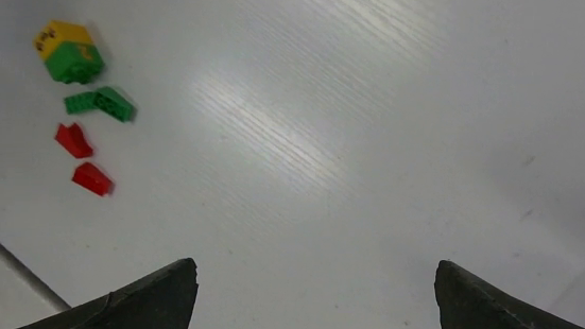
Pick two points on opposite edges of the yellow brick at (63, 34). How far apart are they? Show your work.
Physical size ≈ 4.3 cm
Endpoints: (34, 44), (85, 28)
Apparent size = √((85 − 34)² + (44 − 28)²) = 53 px
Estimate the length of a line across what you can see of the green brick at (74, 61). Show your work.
Physical size ≈ 3.1 cm
Endpoints: (74, 42), (74, 81)
Apparent size = 81 − 42 = 39 px
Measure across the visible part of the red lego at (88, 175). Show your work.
Physical size ≈ 3.5 cm
Endpoints: (76, 169), (110, 187)
Apparent size = √((110 − 76)² + (187 − 169)²) = 38 px
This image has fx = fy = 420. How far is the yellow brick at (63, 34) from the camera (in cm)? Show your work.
Depth = focal length × physical size ÷ apparent size = 420 × 4.3 ÷ 53 = 34.1 cm
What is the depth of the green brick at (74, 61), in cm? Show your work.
Depth = focal length × physical size ÷ apparent size = 420 × 3.1 ÷ 39 = 33.4 cm
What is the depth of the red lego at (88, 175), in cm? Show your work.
Depth = focal length × physical size ÷ apparent size = 420 × 3.5 ÷ 38 = 38.7 cm
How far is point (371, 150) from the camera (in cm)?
30.6
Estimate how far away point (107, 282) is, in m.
0.436
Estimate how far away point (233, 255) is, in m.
0.372
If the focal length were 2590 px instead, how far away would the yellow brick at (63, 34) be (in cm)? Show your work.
Depth = focal length × physical size ÷ apparent size = 2590 × 4.3 ÷ 53 = 210.1 cm
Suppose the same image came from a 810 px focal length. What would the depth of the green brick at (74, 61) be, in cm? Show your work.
Depth = focal length × physical size ÷ apparent size = 810 × 3.1 ÷ 39 = 64.4 cm
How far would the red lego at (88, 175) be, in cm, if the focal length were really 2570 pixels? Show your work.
Depth = focal length × physical size ÷ apparent size = 2570 × 3.5 ÷ 38 = 236.7 cm
